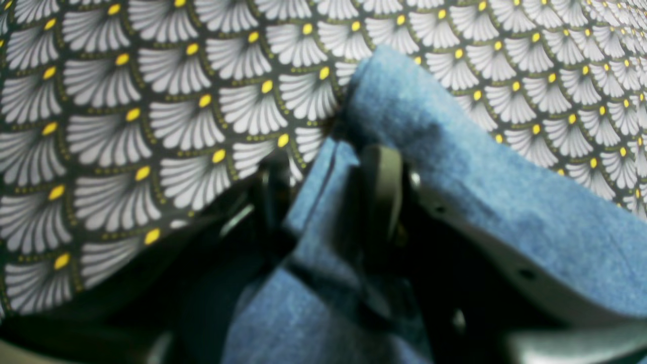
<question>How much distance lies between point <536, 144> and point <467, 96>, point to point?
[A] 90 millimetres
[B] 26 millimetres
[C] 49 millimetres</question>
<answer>[C] 49 millimetres</answer>
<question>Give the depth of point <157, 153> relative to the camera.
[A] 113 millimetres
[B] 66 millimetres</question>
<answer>[A] 113 millimetres</answer>
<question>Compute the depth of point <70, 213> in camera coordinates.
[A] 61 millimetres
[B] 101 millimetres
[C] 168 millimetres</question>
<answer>[B] 101 millimetres</answer>
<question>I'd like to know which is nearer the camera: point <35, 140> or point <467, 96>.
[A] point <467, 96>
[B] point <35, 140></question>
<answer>[B] point <35, 140></answer>
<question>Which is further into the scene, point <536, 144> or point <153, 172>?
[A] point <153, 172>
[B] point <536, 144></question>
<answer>[B] point <536, 144></answer>
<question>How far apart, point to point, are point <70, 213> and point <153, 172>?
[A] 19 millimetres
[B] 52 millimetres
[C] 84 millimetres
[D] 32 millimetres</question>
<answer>[D] 32 millimetres</answer>
